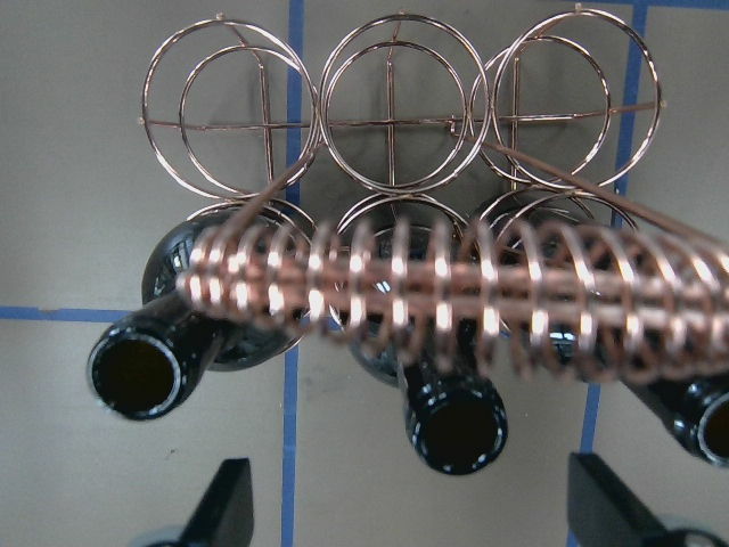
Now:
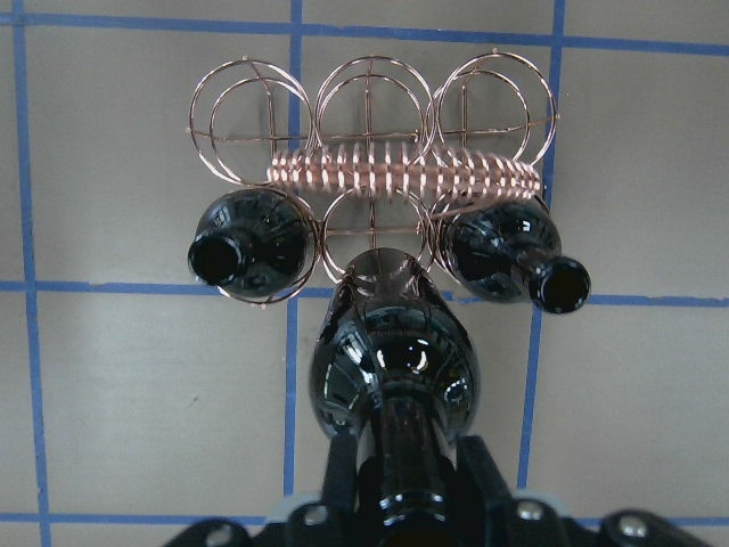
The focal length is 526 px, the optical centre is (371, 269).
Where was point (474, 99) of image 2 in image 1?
[528, 73]
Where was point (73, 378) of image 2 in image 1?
[23, 424]
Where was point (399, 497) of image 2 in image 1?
moved
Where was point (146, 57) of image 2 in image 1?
[100, 18]
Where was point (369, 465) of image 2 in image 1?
on the gripper
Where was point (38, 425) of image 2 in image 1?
out of view
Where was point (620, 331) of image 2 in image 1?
hidden
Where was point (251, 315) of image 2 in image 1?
hidden
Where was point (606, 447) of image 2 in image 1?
[681, 513]
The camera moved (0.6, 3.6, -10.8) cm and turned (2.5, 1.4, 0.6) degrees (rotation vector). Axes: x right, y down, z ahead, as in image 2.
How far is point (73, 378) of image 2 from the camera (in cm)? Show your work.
Match in image 1: (23, 424)
Lens distortion: small
Without the rotation = (23, 424) rotated by (-2.5, -1.4, -0.6) degrees = (1, 456)
Shift in y = 456 - 378 = 78 px
Pixels from centre = 456 - 269 = 187 px
Depth = (focal length * move down - pixels from centre * move ahead) / shift = (526 * 3.6 - 187 * (-10.8)) / 78 = (1893.6 - (-2019.6)) / 78 = 3913.2 / 78 = 50.2 cm
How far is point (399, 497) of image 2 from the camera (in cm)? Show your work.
Match in image 1: it moved, so can't triangulate
Estimated depth: about 12.2 cm
